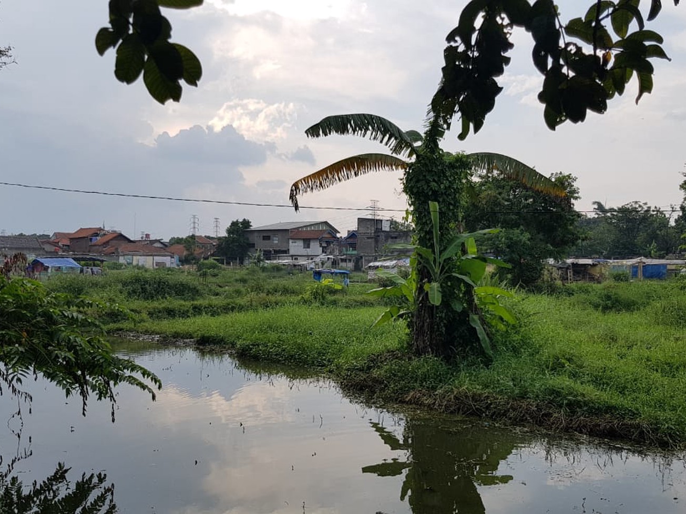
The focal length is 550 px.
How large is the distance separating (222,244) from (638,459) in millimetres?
34470

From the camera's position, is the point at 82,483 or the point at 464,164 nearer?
the point at 82,483

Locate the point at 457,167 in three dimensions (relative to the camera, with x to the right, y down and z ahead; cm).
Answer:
(163, -127, 780)

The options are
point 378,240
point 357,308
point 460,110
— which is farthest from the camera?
point 378,240

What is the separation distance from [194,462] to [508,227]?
13.7 metres

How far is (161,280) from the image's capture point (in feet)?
60.6

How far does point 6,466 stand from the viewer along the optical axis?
16.1 ft

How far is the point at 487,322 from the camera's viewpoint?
7.87 meters

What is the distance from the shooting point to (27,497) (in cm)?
428

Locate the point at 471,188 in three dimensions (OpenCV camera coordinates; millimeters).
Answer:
(1970, -1048, 8421)

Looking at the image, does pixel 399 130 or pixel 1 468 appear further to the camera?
pixel 399 130

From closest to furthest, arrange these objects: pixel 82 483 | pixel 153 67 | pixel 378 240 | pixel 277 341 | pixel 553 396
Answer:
pixel 153 67 < pixel 82 483 < pixel 553 396 < pixel 277 341 < pixel 378 240

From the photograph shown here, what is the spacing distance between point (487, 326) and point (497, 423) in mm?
1949

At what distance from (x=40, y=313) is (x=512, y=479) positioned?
4.03 m

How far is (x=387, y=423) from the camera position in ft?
20.6

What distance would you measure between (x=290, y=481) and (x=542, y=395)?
306 centimetres

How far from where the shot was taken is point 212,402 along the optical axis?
7.35 m

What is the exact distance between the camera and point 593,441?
544 centimetres

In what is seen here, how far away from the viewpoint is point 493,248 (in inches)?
626

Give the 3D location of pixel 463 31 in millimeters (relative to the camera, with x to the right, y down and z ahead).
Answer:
(315, -588, 1428)

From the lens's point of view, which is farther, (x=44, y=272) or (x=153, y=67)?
(x=44, y=272)

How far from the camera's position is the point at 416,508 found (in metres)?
4.21

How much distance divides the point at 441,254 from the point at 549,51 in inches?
246
